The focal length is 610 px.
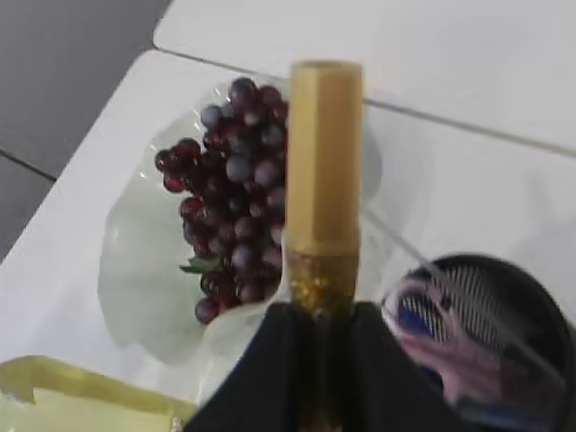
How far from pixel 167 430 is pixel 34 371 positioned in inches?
3.65

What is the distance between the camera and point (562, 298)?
0.306 meters

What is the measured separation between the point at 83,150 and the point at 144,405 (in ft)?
1.423

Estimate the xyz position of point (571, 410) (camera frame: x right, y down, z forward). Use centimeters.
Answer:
(8.9, 6.1, 19.0)

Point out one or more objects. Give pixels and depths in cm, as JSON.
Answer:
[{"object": "gold pen", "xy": [326, 166], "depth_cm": 10.3}]

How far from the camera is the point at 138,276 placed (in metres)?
0.492

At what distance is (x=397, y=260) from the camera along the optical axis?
1.248ft

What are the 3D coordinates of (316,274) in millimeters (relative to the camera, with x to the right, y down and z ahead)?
(5, 10, 109)

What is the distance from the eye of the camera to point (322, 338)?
0.111 metres

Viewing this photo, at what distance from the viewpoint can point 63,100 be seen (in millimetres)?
1083

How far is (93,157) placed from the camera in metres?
0.719

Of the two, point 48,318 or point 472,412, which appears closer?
point 472,412

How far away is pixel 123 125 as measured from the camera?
2.319 feet

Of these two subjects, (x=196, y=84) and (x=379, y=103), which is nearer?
(x=379, y=103)

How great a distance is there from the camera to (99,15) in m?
1.075

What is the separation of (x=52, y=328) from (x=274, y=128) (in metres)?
0.335

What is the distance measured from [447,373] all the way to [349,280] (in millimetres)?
138

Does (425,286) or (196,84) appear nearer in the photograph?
(425,286)
